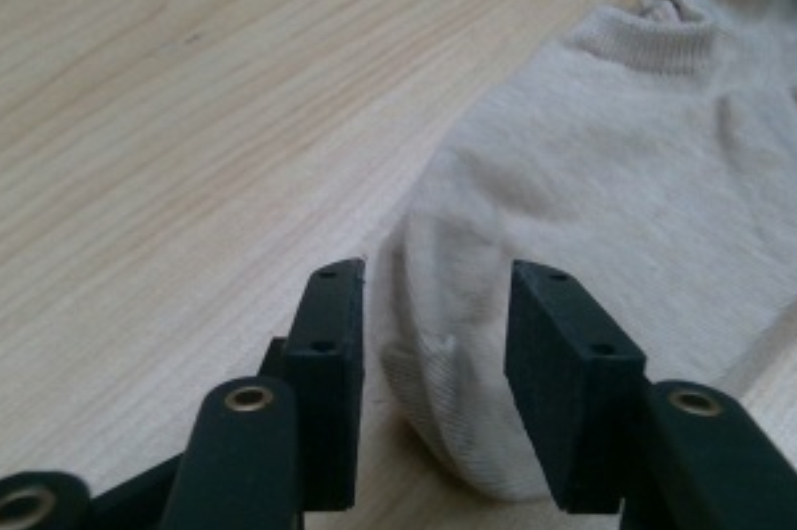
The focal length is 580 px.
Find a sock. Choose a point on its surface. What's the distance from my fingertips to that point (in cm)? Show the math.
Where the fingertips would meet: pixel (430, 314), depth: about 11.4 cm
Sock: pixel (668, 165), depth: about 14.9 cm
Forward = object depth - fingertip depth = 14.9 - 11.4 = 3.5 cm
Right of the fingertips: about 6.5 cm
Down from the fingertips: about -3.6 cm
Straight-line distance = sqrt(forward^2 + right^2 + down^2) = sqrt(3.5^2 + 6.5^2 + (-3.6)^2) = 8.2 cm
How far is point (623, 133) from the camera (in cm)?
15.2
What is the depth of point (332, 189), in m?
0.157
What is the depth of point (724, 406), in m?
0.067
